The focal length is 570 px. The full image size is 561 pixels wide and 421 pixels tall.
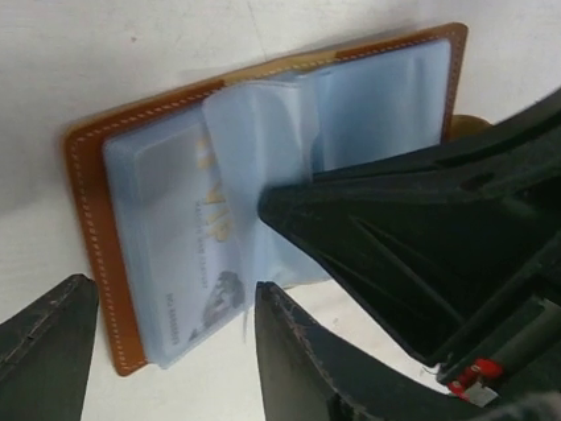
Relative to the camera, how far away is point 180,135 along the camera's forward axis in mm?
180

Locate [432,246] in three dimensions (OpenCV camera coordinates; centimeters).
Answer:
(4.5, 1.1, 18.3)

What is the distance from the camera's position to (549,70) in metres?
0.31

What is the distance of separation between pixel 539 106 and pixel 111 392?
0.600 ft

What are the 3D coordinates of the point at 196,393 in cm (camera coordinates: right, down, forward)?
(-3.9, 8.4, 25.7)

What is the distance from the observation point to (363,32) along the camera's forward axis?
8.59 inches

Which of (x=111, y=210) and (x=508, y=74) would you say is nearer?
(x=111, y=210)

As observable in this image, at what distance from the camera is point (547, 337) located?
0.17 meters

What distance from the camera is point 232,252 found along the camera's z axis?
0.22 metres

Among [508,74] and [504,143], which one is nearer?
[504,143]

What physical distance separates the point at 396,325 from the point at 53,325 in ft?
0.42

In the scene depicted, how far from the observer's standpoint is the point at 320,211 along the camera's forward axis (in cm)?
19.6

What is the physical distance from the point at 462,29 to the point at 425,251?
11.4cm

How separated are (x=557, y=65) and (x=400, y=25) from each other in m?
0.12

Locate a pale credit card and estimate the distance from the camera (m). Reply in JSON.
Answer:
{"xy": [184, 260], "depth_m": 0.201}

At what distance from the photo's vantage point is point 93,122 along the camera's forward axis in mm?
162

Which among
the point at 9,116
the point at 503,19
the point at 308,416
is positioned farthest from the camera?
the point at 503,19

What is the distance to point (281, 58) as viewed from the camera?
0.629 ft
